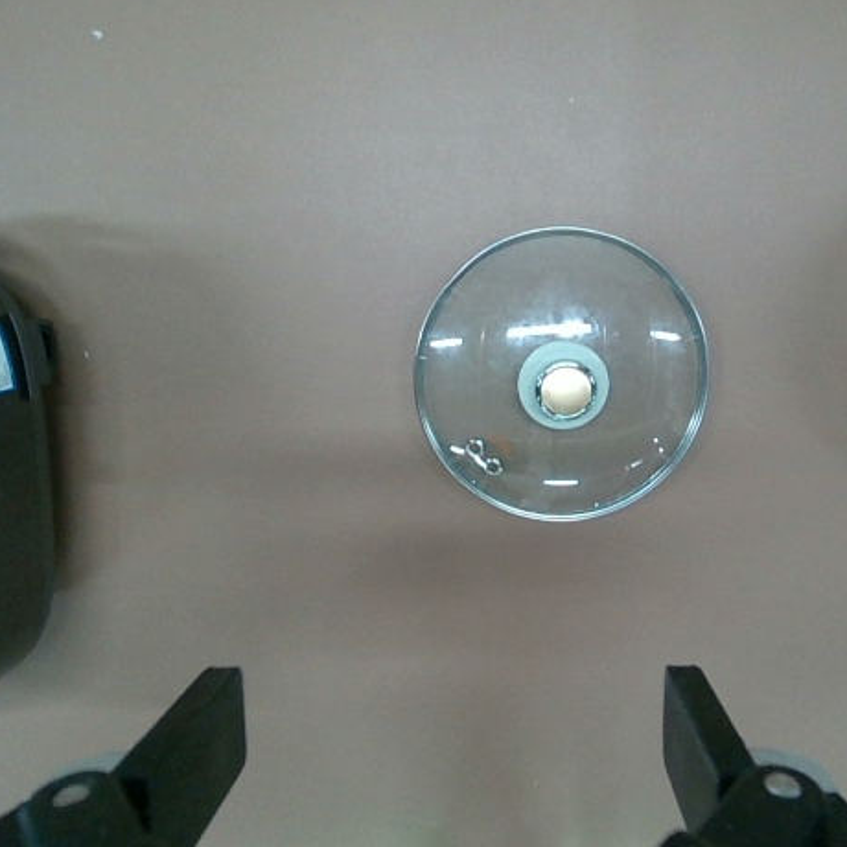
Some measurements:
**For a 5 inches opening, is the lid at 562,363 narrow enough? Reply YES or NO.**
NO

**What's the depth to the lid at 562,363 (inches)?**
Approx. 22.2 inches

